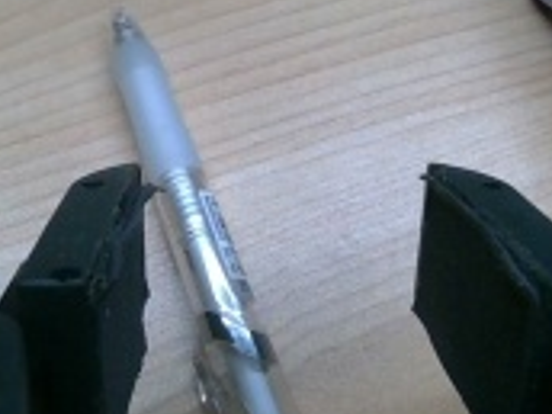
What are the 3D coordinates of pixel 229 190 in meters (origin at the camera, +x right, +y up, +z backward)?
(-0.011, 0.004, -0.152)

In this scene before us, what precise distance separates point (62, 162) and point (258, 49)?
57 millimetres

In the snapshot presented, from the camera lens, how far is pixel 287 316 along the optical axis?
139 mm

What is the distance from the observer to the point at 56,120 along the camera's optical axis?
156mm

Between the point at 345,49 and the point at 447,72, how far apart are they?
1.03 inches

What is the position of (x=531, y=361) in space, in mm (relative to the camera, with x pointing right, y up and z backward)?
(26, -16, -75)

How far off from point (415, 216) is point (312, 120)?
3.3cm

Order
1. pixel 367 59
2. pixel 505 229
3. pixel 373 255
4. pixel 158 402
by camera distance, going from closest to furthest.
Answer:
pixel 505 229 < pixel 158 402 < pixel 373 255 < pixel 367 59

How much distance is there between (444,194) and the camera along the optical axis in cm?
9.5

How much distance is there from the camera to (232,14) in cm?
18.0

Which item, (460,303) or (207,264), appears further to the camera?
(207,264)

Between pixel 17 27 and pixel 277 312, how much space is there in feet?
0.32

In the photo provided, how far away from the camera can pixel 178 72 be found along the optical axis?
0.17 metres

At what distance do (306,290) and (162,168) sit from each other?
1.51 inches

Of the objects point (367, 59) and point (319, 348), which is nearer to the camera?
point (319, 348)

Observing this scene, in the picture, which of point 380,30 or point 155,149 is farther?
point 380,30

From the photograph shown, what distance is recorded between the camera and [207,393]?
5.01 inches

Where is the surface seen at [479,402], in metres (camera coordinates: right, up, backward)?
(0.024, -0.023, -0.086)

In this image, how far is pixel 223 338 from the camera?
12.7 centimetres

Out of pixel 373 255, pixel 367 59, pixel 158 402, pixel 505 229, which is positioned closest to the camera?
pixel 505 229

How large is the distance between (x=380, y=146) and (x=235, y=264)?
0.163 feet

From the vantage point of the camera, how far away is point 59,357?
2.83 inches

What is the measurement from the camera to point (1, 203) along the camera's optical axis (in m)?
0.14
